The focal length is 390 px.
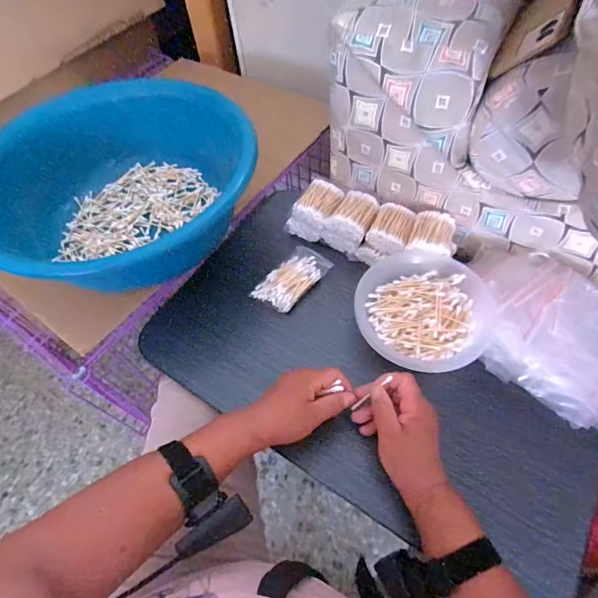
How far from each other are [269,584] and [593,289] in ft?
1.688

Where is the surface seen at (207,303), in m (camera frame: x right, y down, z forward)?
(-0.142, 0.007, 0.607)

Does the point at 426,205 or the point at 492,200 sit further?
the point at 426,205

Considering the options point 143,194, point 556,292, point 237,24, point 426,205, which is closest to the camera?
point 556,292

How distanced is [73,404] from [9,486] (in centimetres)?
22.9

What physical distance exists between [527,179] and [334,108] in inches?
10.36

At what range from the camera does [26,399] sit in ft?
3.527

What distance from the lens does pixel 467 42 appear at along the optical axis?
40.0 cm

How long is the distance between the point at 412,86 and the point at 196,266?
0.395 metres

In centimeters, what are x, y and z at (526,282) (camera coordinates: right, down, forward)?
(30.3, -2.2, 52.0)

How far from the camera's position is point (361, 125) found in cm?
52.5

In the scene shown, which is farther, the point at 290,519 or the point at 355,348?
the point at 290,519

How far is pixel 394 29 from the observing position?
0.425m

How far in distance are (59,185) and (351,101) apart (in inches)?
19.95

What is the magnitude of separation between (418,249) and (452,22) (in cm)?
25.7

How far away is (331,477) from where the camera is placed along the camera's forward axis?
0.464 m

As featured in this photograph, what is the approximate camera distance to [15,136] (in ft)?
1.923

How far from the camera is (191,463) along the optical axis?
0.370 meters

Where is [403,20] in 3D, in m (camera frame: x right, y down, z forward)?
(0.113, -0.299, 0.420)

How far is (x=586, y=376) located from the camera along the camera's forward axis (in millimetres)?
472

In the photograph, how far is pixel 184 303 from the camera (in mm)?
604

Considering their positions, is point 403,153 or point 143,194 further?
point 143,194

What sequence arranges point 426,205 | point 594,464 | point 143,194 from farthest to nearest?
point 143,194
point 426,205
point 594,464
